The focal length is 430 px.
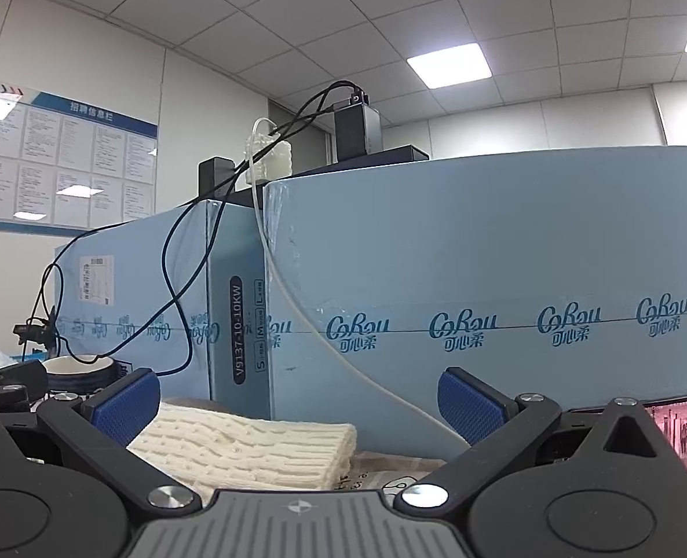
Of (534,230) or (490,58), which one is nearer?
(534,230)

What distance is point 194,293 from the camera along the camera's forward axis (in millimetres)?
436

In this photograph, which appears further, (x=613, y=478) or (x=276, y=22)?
(x=276, y=22)

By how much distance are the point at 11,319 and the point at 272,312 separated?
1982mm

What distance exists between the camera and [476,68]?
9.837 ft

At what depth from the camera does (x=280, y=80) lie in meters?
3.21

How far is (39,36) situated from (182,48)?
1081 mm

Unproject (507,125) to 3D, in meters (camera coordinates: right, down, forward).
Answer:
(1.570, -1.412, 3.684)

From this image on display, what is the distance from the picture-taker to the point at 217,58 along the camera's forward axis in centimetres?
278.2

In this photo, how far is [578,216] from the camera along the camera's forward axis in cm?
30.3

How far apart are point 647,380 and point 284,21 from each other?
2.82 meters

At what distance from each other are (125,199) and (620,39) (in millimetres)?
3647

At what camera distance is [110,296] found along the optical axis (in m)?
0.55

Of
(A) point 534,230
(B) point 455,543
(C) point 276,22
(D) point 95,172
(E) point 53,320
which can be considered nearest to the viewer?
(B) point 455,543

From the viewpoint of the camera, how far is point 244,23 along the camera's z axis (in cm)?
237.9

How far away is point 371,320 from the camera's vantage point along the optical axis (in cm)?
35.1

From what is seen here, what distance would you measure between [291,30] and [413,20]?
81.6 cm

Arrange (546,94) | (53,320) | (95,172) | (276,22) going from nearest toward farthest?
(53,320) → (95,172) → (276,22) → (546,94)

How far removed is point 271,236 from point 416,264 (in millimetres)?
131

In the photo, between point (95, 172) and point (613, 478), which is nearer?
point (613, 478)

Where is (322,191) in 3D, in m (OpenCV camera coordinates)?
(-0.018, -0.075, 0.369)

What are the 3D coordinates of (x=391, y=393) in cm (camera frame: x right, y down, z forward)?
(3.7, 8.7, 32.2)

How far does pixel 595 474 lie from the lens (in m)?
0.06
